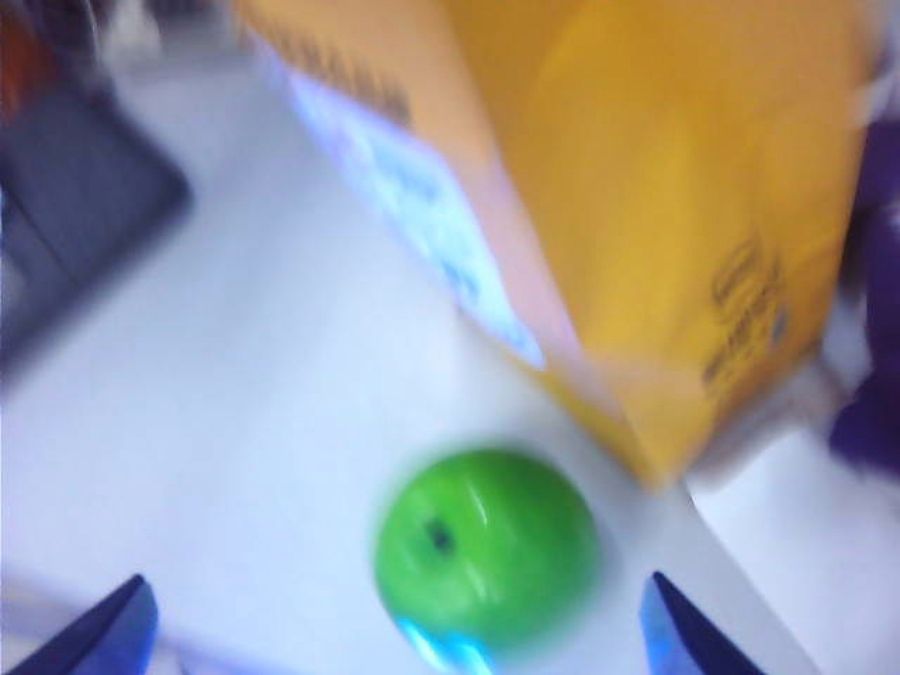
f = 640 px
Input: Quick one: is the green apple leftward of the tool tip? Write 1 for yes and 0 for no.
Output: 0
